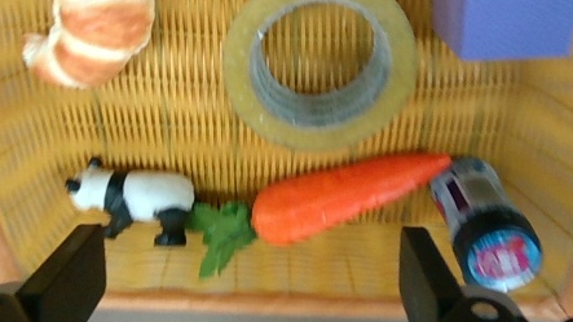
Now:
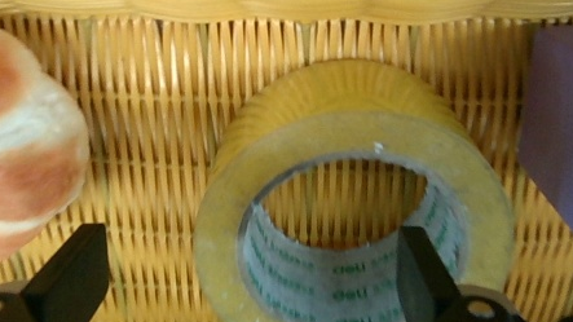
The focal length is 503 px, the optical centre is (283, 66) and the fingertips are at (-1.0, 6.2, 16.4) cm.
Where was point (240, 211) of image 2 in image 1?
[251, 38]
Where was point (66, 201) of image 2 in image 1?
[142, 42]
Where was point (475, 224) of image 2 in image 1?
[392, 45]
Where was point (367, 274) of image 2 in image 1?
[334, 102]
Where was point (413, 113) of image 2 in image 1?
out of view
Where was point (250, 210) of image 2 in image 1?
[257, 36]
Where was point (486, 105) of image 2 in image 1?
out of view
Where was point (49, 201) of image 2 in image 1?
[133, 37]
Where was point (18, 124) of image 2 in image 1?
out of view
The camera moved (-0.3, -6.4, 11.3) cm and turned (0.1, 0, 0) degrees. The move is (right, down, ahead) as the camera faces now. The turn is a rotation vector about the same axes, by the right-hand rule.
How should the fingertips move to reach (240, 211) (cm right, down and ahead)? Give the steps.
In image 1: (251, 38)
Lens distortion: small
Without the rotation = (251, 38) rotated by (-0.1, 0, 0) degrees = (251, 39)
Parallax in y = 39 − 211 = -172 px
Pixels from centre = 39 − 66 = -27 px
Depth = (focal length × move down − pixels from centre × move ahead) / parallax = (503 × (-6.4) − (-27) × 11.3) / (-172) = (-3219.2 − (-305.1)) / (-172) = -2914.1 / (-172) = 16.9 cm
Right of the camera = (x − centre x) × depth / focal length = (240 − 283) × 16.9 / 503 = -1.4 cm
Down from the camera = (y − centre y) × depth / focal length = (211 − 66) × 16.9 / 503 = 4.9 cm
From the fingertips = (right, down, depth) − fingertips = (-1.4, 4.9, 16.9) − (-1.0, 6.2, 16.4) = (-0.4, -1.3, 0.5) cm
Between the fingers? maybe
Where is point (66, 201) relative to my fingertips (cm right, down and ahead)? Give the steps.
In image 1: (142, 42)
Lens distortion: small
Without the rotation = (142, 42) rotated by (-0.1, 0, 0) degrees = (142, 43)
Parallax in y = 43 − 201 = -158 px
Pixels from centre = 43 − 66 = -23 px
Depth = (focal length × move down − pixels from centre × move ahead) / parallax = (503 × (-6.4) − (-23) × 11.3) / (-158) = (-3219.2 − (-259.9)) / (-158) = -2959.3 / (-158) = 18.7 cm
Right of the camera = (x − centre x) × depth / focal length = (66 − 283) × 18.7 / 503 = -8.1 cm
Down from the camera = (y − centre y) × depth / focal length = (201 − 66) × 18.7 / 503 = 5.0 cm
From the fingertips = (right, down, depth) − fingertips = (-8.1, 5.0, 18.7) − (-1.0, 6.2, 16.4) = (-7.1, -1.2, 2.3) cm
Between the fingers? no
